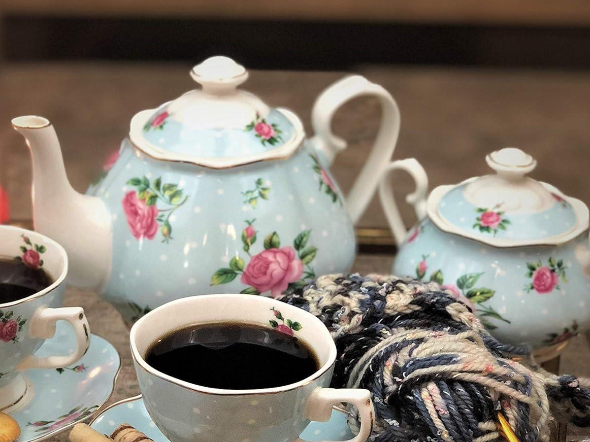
Input: How distant is the teapot lid @ [217, 122] from the floral teacup @ [244, 413] in centimetres?
Output: 20.6
Input: Longest visible extent of the teapot lid @ [217, 122] in centimetres?
Output: 9.4
Input: How far from the camera would you say the teapot lid @ [217, 122] is in centimetres?
Output: 81.5
